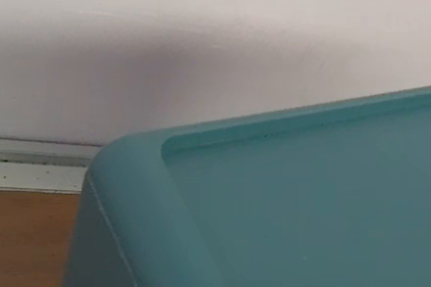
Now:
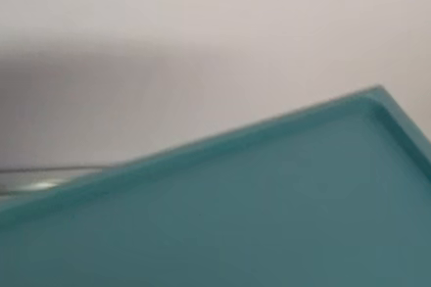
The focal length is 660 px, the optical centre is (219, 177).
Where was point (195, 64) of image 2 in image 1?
[341, 59]
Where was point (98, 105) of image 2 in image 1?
[244, 91]
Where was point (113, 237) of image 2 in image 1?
[324, 160]
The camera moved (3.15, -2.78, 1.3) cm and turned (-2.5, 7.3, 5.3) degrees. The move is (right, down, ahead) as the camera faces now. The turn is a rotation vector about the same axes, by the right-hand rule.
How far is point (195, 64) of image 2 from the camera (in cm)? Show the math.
Same point in image 1: (341, 59)
Lens distortion: small, but non-square pixels can throw off triangulation
Estimated depth ≈ 41.4 cm
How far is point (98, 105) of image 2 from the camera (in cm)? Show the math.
Same point in image 1: (244, 91)
Lens distortion: small, but non-square pixels can throw off triangulation
Estimated depth ≈ 41.2 cm
